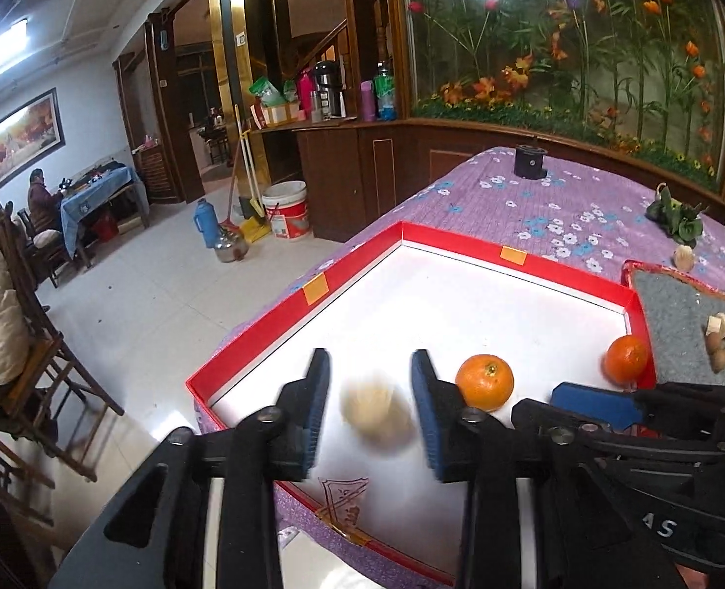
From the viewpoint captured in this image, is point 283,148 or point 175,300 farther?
point 283,148

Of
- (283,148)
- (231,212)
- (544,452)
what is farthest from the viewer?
(231,212)

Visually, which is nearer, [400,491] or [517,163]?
[400,491]

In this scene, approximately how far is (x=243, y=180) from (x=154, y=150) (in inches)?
86.40

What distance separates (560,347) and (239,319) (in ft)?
4.794

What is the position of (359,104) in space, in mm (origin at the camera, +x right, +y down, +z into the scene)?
(-20, -1000, 1369)

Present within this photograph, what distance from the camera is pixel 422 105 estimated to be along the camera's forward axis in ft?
4.345

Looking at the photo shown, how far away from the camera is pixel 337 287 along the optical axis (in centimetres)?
25.6

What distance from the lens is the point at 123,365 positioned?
1192 mm

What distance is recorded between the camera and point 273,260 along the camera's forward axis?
5.993ft

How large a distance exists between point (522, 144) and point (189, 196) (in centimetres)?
346.9

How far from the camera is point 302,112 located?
170.4 cm

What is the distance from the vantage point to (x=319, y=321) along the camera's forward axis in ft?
0.772

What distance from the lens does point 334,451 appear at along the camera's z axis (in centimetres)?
14.8

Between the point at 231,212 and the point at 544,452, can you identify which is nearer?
the point at 544,452

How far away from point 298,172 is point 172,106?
6.986ft

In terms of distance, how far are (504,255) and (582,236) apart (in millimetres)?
174

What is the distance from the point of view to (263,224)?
210.4 centimetres

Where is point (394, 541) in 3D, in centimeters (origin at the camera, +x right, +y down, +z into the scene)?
(1.4, 11.5, 10.6)

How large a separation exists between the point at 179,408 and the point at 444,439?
131.0cm

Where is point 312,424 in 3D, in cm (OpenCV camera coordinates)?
(-1.5, 3.8, 8.1)

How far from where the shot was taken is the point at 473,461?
0.207 feet

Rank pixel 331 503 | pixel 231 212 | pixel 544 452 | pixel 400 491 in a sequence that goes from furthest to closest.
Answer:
pixel 231 212 → pixel 400 491 → pixel 331 503 → pixel 544 452
